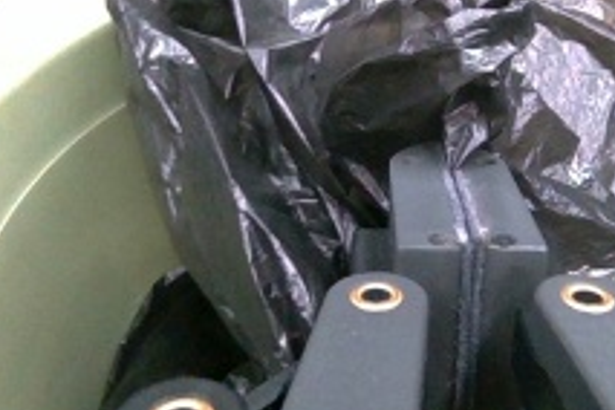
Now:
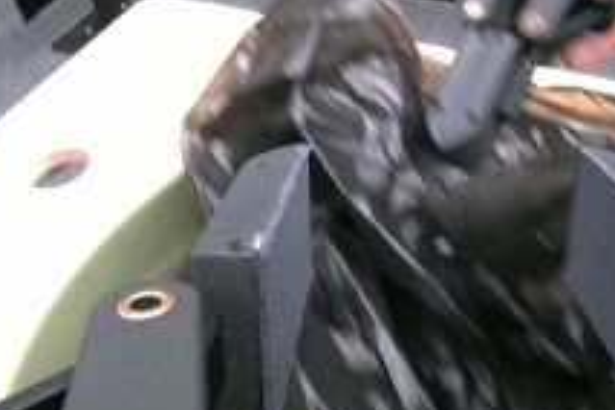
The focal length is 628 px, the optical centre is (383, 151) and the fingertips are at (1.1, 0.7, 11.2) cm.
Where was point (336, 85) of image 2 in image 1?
out of view
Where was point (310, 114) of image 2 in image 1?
out of view
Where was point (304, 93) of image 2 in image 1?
out of view
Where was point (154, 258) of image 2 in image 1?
[64, 128]
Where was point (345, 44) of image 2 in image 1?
out of view
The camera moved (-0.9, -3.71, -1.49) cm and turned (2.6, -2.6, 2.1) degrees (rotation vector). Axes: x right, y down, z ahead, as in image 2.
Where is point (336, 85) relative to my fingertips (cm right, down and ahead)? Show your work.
In image 1: out of view, so can't triangulate
Depth by eye: about 18.5 cm
Right of the camera = (x - centre x) * depth / focal length = (336 - 383) * 18.5 / 628 = -1.4 cm
Down from the camera = (y - centre y) * depth / focal length = (85 - 151) * 18.5 / 628 = -1.9 cm
Offset = (right, down, depth) - fingertips = (-1.4, -1.9, 18.5) - (1.1, 0.7, 11.2) = (-2.5, -2.6, 7.3) cm
Would the fingertips close on that exact spot? no
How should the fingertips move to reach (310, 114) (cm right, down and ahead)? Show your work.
In image 1: out of view, so can't triangulate
Depth by eye: about 18.1 cm
Right of the camera = (x - centre x) * depth / focal length = (310 - 383) * 18.1 / 628 = -2.1 cm
Down from the camera = (y - centre y) * depth / focal length = (114 - 151) * 18.1 / 628 = -1.1 cm
Offset = (right, down, depth) - fingertips = (-2.1, -1.1, 18.1) - (1.1, 0.7, 11.2) = (-3.2, -1.8, 6.9) cm
Would the fingertips close on that exact spot? no
